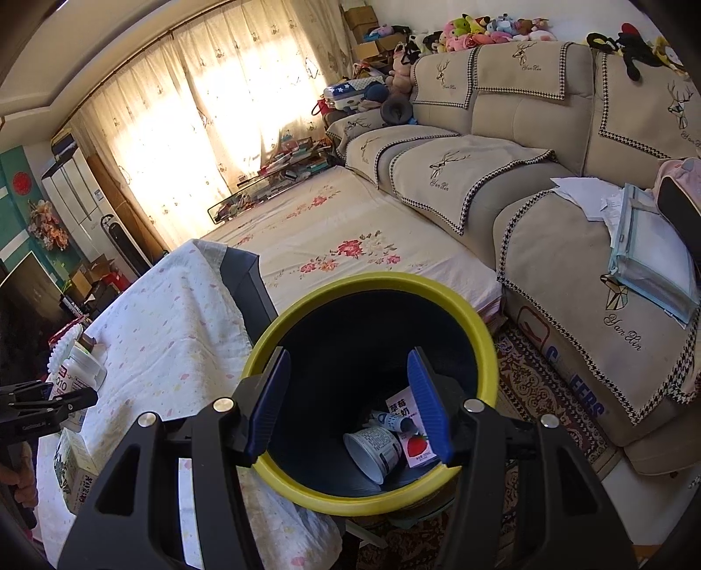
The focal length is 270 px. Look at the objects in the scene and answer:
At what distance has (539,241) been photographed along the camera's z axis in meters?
0.53

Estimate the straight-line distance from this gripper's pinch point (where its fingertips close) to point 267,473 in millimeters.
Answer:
129

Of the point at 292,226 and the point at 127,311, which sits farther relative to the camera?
the point at 292,226

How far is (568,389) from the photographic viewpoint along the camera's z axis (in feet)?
1.93

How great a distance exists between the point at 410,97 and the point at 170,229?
259.6 centimetres

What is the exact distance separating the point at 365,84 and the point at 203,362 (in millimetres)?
2229

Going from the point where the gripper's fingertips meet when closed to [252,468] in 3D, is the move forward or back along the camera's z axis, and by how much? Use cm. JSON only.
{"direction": "forward", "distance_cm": 4.2}

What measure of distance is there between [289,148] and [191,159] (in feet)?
3.27

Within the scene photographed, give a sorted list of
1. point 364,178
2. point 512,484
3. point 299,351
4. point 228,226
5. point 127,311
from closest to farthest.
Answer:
point 299,351 → point 127,311 → point 512,484 → point 364,178 → point 228,226

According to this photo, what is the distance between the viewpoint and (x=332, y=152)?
222.7cm

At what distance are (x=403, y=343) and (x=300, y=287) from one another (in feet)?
2.85

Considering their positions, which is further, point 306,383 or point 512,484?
point 512,484

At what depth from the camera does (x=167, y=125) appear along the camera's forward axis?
1.80 meters

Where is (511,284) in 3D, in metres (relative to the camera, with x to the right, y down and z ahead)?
(0.463, -0.007, 0.672)

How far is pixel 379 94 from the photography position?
1676mm

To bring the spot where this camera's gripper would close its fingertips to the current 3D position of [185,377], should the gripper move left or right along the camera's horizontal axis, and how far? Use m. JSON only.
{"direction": "left", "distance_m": 0.151}

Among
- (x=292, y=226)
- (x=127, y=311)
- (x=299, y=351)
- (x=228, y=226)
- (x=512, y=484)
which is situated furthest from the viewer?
(x=228, y=226)

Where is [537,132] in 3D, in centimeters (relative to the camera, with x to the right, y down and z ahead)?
(80.3, -65.7, 79.4)

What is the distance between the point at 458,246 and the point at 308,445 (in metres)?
0.90

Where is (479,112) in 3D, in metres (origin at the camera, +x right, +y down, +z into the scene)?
(0.692, -0.923, 1.081)

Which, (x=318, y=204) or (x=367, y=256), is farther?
(x=318, y=204)

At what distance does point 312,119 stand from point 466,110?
64.60 inches

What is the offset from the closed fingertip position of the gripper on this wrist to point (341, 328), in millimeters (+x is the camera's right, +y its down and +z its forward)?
(-10, 11, 178)

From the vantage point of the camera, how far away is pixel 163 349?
0.25 meters

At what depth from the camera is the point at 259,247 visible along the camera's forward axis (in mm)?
1562

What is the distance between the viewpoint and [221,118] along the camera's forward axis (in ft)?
6.57

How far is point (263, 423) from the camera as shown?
3.08 inches
